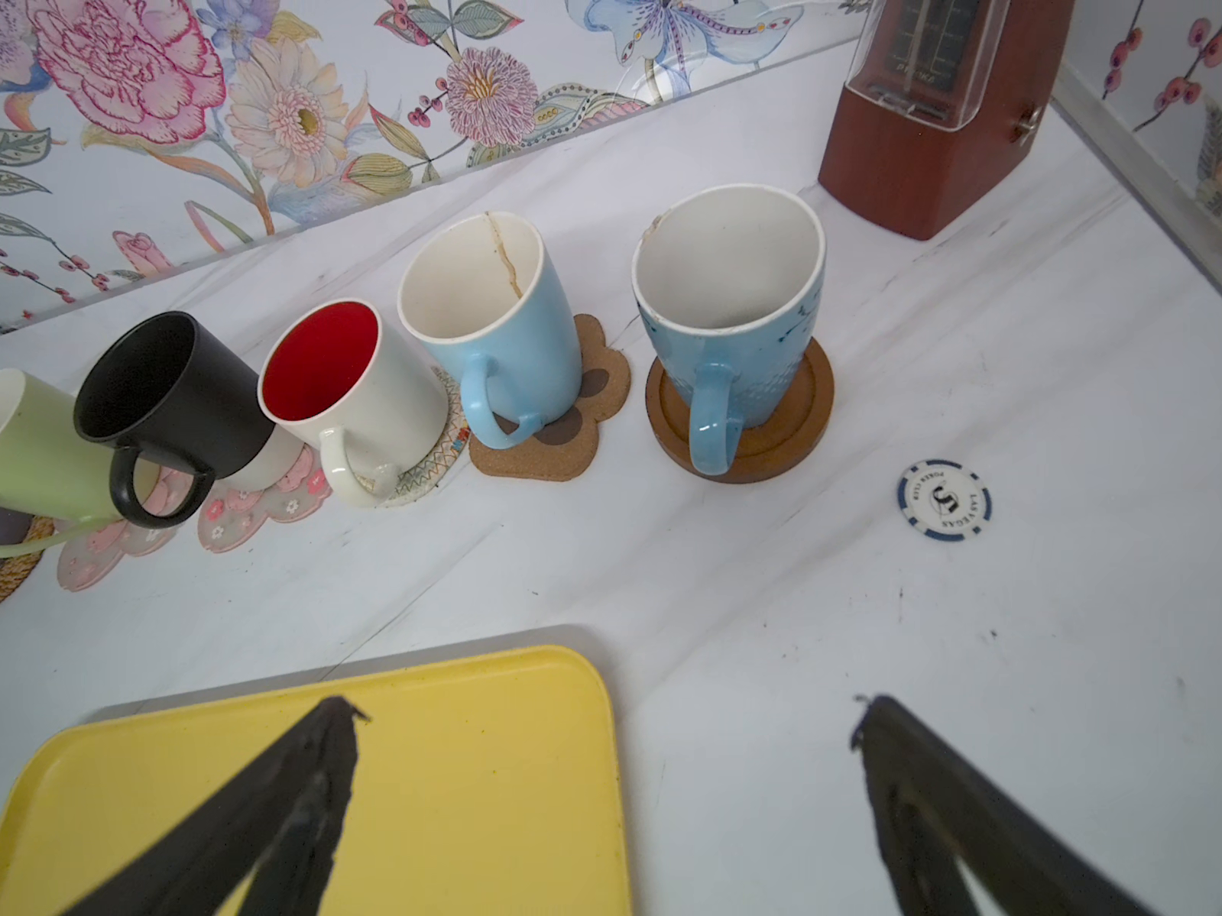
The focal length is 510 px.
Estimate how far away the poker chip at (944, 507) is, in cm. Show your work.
Real size ≈ 4.0 cm
Edge pixels: (944, 460), (944, 542)
Apparent size = 542 - 460 = 82 px
Distance = focal length × real size / apparent size = 510 × 4.0 / 82 = 24.9 cm
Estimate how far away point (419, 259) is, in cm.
28.3
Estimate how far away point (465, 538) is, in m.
0.324
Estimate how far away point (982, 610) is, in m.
0.234
